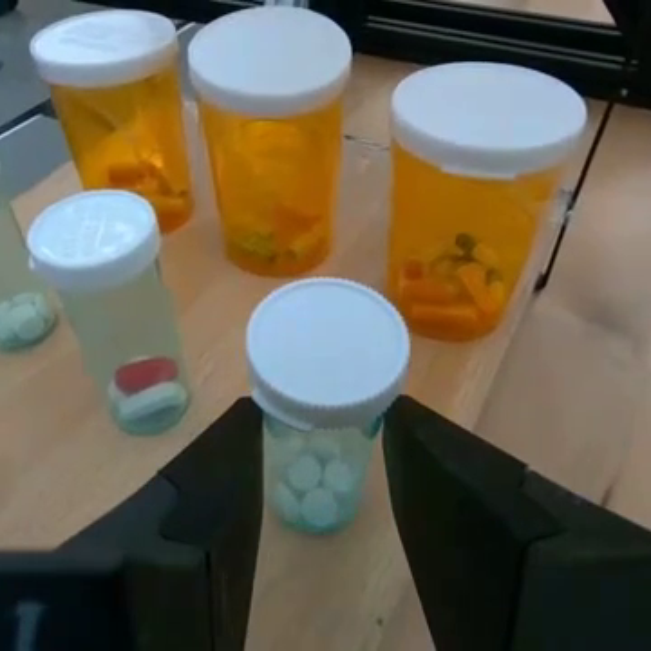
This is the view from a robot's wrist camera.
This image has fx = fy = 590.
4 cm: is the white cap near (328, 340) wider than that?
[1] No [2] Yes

[1] No

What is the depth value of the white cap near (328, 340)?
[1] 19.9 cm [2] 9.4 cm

[2] 9.4 cm

